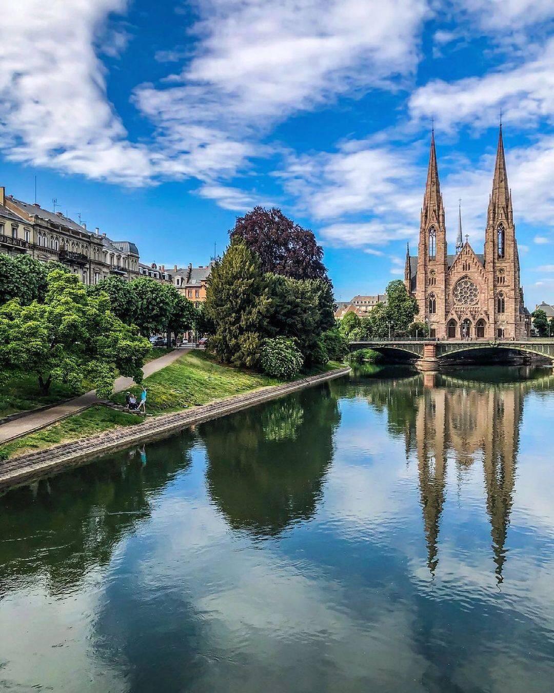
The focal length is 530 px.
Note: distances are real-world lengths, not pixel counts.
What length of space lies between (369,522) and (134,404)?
21543 millimetres

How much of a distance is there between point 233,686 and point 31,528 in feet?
38.6

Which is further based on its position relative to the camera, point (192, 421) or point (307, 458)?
point (192, 421)

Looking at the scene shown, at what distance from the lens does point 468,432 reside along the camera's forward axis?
3916 centimetres

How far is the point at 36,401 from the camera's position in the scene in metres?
33.4

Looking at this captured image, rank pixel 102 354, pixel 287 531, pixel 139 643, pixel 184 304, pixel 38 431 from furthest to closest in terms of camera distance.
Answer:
1. pixel 184 304
2. pixel 102 354
3. pixel 38 431
4. pixel 287 531
5. pixel 139 643

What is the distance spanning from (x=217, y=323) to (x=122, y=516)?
4234cm

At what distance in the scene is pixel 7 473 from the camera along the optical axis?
2441cm

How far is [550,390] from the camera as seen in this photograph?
209 ft

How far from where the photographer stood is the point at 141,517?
2131 centimetres

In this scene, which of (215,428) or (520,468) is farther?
(215,428)

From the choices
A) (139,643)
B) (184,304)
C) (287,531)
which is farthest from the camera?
(184,304)

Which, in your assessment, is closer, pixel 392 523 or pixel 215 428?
pixel 392 523

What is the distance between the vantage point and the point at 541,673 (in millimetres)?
11797

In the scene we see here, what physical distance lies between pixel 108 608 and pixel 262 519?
770 cm

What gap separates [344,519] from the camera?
2086 cm

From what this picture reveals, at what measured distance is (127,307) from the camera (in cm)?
5297

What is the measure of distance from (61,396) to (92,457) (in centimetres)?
795

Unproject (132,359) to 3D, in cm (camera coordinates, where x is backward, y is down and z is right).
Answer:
(-3647, 91, -991)

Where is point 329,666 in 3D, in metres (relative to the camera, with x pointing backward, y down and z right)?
(-12.00, 7.19, 1.17)

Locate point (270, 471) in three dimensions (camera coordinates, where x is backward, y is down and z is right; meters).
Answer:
(-28.09, 6.60, -0.34)

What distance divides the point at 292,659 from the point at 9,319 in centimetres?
2788

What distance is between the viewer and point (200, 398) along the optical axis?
46.8 meters
